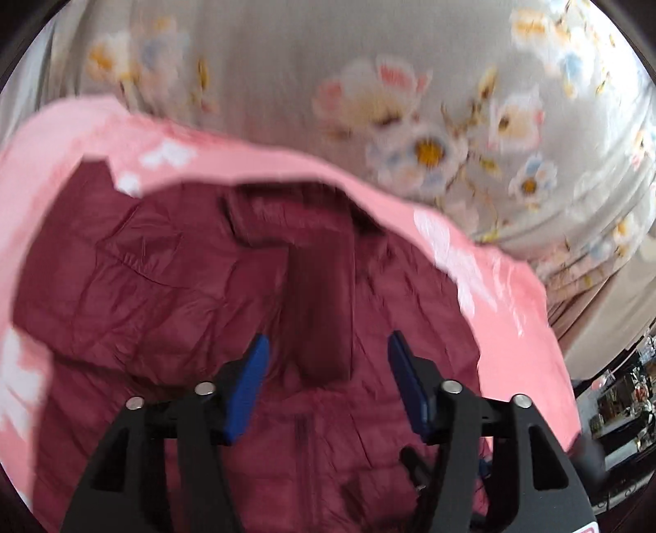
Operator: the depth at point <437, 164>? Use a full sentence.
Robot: From where the picture was taken, point <437, 164> is about 456 millimeters away.
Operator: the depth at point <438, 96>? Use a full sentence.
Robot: From where the picture was taken, point <438, 96> is about 326 millimeters away.
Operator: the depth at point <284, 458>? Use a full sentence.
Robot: From where the picture was taken, point <284, 458> is about 163 millimeters away.
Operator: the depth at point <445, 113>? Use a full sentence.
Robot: From where the picture was taken, point <445, 113> is about 354 millimeters away.
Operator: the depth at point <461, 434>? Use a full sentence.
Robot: From where the picture was taken, point <461, 434> is about 53 millimeters away.
